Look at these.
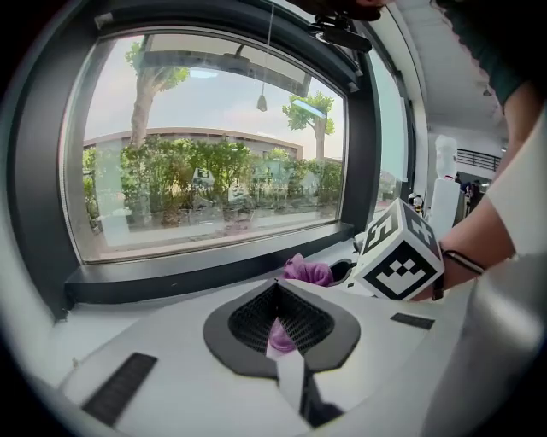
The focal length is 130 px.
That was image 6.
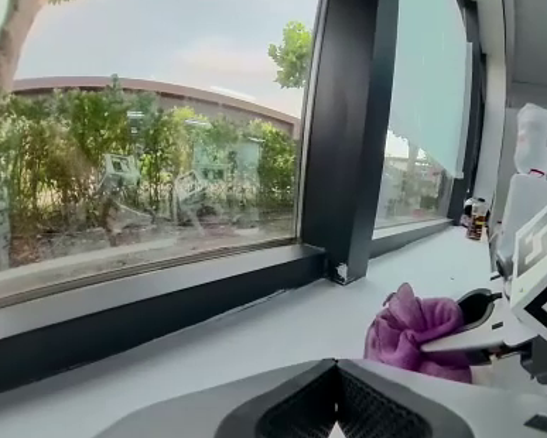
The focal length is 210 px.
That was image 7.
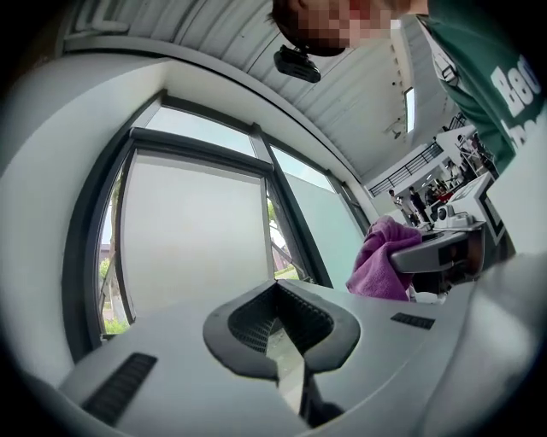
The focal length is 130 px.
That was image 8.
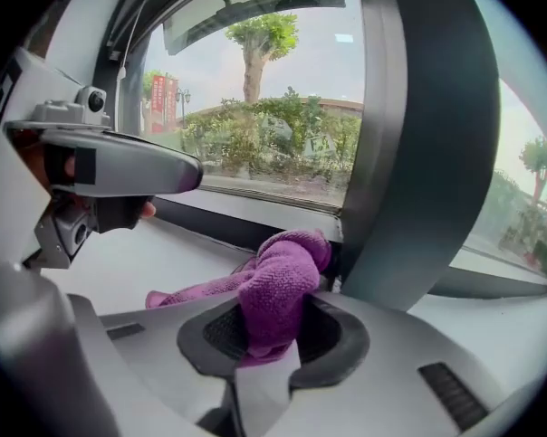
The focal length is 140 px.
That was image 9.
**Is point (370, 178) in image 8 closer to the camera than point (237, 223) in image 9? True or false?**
False.

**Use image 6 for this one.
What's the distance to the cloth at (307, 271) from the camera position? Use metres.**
0.199 m.

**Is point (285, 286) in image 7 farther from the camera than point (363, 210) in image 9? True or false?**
True.

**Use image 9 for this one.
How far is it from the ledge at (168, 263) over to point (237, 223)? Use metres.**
0.108 m.

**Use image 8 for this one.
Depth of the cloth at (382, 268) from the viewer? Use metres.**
0.128 m.

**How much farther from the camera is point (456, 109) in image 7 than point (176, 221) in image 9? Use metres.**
0.861 m.

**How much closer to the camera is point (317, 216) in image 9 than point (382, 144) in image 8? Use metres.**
2.157 m.

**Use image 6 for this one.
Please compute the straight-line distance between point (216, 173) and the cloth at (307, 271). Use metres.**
0.270 m.

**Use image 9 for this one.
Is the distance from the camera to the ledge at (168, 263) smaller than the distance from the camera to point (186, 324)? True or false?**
False.

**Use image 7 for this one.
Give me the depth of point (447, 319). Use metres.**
0.144 m.

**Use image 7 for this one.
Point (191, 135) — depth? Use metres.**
0.292 m.

